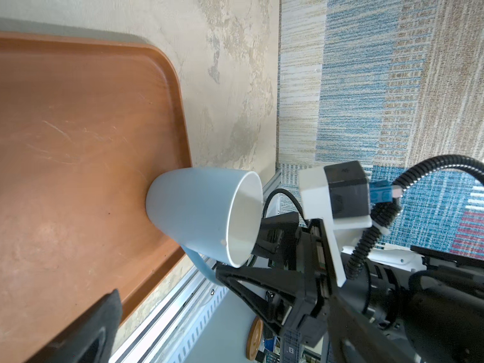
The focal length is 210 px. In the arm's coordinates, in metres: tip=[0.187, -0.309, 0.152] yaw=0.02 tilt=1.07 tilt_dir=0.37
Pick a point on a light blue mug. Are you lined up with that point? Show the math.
Light blue mug: pixel (200, 215)
Where the gripper would land if lowered vertically: (62, 241)
Error right in the picture ~ 0.069 m
Error up in the picture ~ 0.012 m
Picture right, in the arm's axes = (cos(yaw), sin(yaw)) = (cos(0.02), sin(0.02)) = (1.000, 0.020)
Picture up, in the arm's axes = (-sin(yaw), cos(yaw)) = (-0.020, 1.000)
Move = error right * picture right + error up * picture up = 0.069 * (1.000, 0.020) + 0.012 * (-0.020, 1.000) = (0.069, 0.013) m
Target = tip + move = (0.187, -0.309) + (0.069, 0.013) = (0.256, -0.296) m
Length of the move = sqrt(0.069**2 + 0.013**2) = 0.070 m
Lined up (within 0.02 m)? 0.070 >= 0.02, so no
